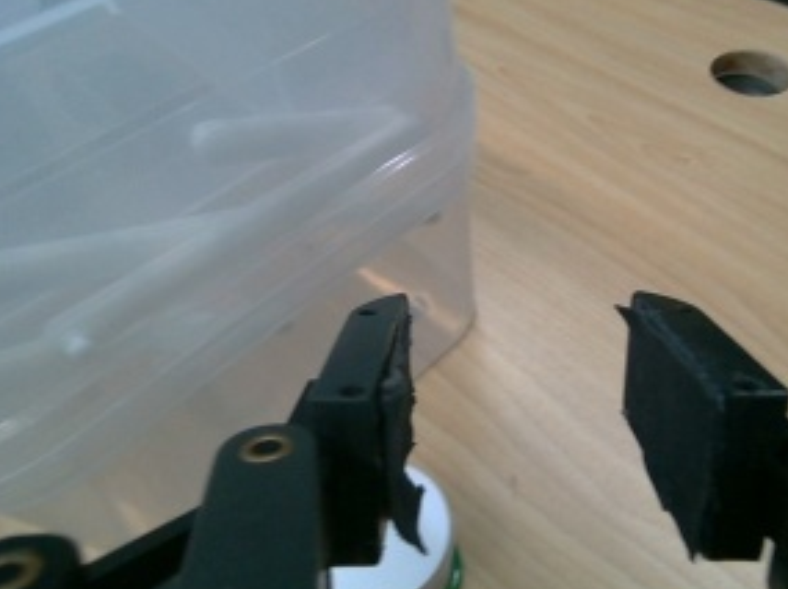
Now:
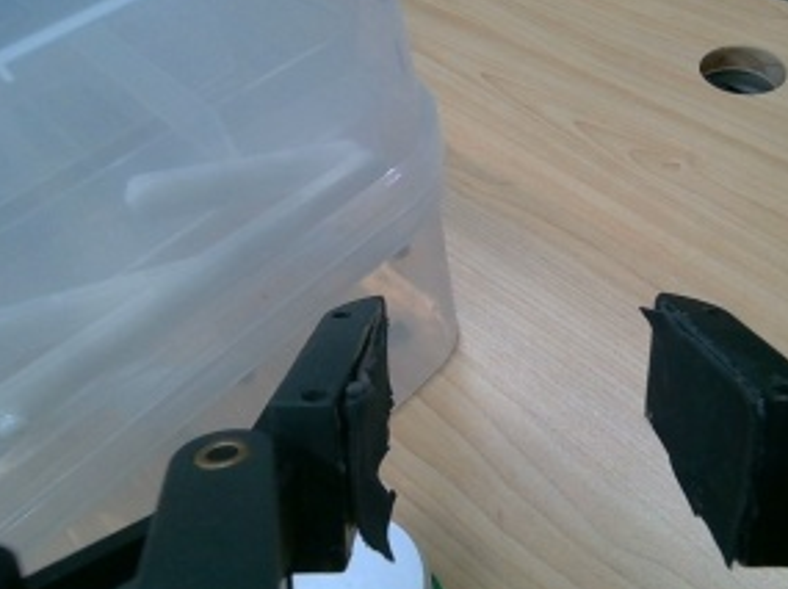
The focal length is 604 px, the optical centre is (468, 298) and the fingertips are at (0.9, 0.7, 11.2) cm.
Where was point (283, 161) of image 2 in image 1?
[333, 119]
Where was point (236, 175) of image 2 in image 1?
[290, 129]
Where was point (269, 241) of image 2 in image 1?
[315, 195]
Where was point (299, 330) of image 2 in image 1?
[339, 285]
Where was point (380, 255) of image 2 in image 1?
[412, 219]
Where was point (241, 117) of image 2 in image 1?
[299, 76]
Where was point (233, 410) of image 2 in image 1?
[275, 352]
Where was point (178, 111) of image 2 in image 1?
[243, 64]
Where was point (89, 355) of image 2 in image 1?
[150, 289]
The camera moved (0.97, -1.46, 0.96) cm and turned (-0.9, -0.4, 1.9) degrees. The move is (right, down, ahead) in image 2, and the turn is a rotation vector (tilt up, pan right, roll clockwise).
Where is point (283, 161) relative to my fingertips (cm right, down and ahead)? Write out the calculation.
Match in image 1: (333, 119)
Lens distortion: small
With the camera's turn undone = (333, 119) rotated by (0.9, 0.4, -1.9) degrees = (331, 113)
Shift in x = 331 - 283 = 48 px
Pixels from centre = 331 - 468 = -137 px
Depth = (focal length · move right - pixels from centre · move ahead) / shift = (604 · 0.97 - (-137) · 0.96) / 48 = (585.88 - (-131.52)) / 48 = 717.4 / 48 = 14.9 cm
Right of the camera = (x - centre x) · depth / focal length = (283 - 468) · 14.9 / 604 = -4.6 cm
Down from the camera = (y - centre y) · depth / focal length = (161 - 298) · 14.9 / 604 = -3.4 cm
From the fingertips = (right, down, depth) - fingertips = (-4.6, -3.4, 14.9) - (0.9, 0.7, 11.2) = (-5.5, -4.1, 3.7) cm
Would closing now pinch that exact spot? no
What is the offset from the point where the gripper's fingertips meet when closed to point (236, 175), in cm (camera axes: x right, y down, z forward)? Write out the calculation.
Match in image 1: (290, 129)
Lens distortion: small
With the camera's turn undone = (290, 129) rotated by (0.9, 0.4, -1.9) degrees = (288, 125)
Shift in x = 288 - 236 = 52 px
Pixels from centre = 288 - 468 = -180 px
Depth = (focal length · move right - pixels from centre · move ahead) / shift = (604 · 0.97 - (-180) · 0.96) / 52 = (585.88 - (-172.8)) / 52 = 758.68 / 52 = 14.6 cm
Right of the camera = (x - centre x) · depth / focal length = (236 - 468) · 14.6 / 604 = -5.6 cm
Down from the camera = (y - centre y) · depth / focal length = (175 - 298) · 14.6 / 604 = -3.0 cm
From the fingertips = (right, down, depth) - fingertips = (-5.6, -3.0, 14.6) - (0.9, 0.7, 11.2) = (-6.5, -3.7, 3.4) cm
Would closing now pinch that exact spot? no
